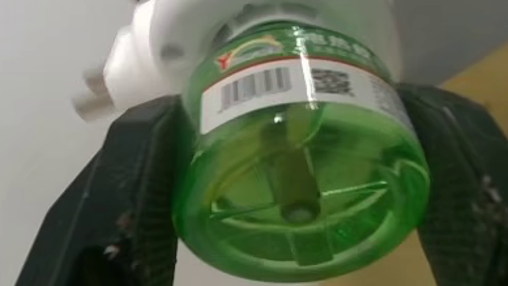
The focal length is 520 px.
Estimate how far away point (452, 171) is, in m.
0.074
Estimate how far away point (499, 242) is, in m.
0.064
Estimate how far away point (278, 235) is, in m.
0.086
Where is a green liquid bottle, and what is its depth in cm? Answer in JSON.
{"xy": [303, 184], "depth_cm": 7.9}
